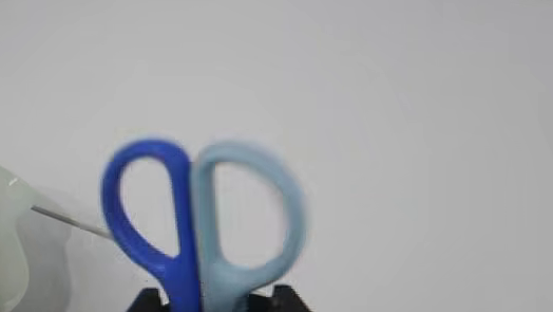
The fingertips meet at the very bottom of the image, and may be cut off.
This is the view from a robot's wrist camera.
Question: Distance and direction, both horizontal and vertical, from the gripper's aim to the scissors at column 199, row 234 (centimeters)? Number only. Positive means left and down.
Answer: [0.3, -2.1]

